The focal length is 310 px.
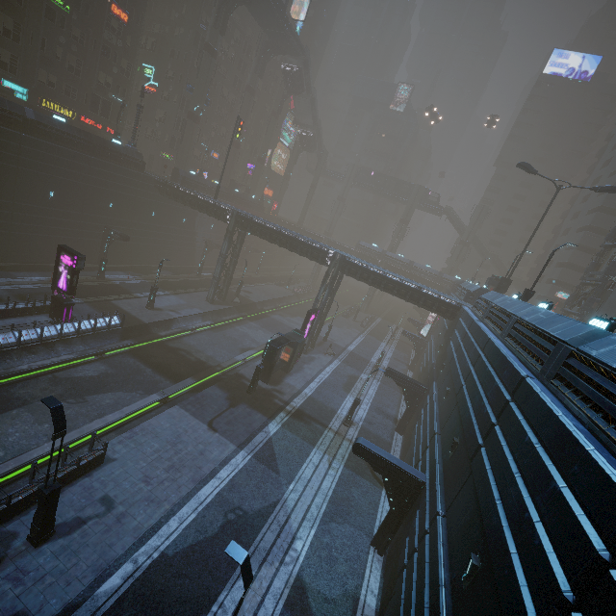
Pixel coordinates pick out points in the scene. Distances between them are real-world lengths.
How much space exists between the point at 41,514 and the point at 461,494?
14543 mm

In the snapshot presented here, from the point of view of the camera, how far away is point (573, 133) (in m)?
70.4

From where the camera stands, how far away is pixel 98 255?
123ft

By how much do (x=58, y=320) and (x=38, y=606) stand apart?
1864 cm

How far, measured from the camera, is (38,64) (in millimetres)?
32875

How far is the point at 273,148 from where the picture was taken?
7575 cm

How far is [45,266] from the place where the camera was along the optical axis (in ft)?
105

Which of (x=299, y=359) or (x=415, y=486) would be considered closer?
(x=415, y=486)

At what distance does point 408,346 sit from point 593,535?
170 ft

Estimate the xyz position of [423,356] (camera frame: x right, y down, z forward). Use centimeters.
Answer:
(1488, 629, 3984)

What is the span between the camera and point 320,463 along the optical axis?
65.7 feet

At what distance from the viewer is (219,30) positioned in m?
43.3

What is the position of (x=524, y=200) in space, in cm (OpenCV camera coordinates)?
(5284, -2624, 7531)

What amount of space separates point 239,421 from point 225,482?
16.4 feet

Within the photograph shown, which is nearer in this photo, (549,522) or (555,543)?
(555,543)

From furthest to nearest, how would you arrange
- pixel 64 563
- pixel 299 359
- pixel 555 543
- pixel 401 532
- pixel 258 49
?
pixel 258 49
pixel 299 359
pixel 401 532
pixel 64 563
pixel 555 543

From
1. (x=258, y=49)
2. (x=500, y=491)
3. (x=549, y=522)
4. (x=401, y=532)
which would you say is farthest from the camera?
(x=258, y=49)

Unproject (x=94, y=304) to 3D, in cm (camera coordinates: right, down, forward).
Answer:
(-1964, -31, 2838)

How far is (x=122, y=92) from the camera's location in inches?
1674

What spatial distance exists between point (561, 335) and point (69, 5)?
52.7 m

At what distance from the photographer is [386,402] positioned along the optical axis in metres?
31.5

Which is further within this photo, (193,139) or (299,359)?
(193,139)

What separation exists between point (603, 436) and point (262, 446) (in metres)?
17.2
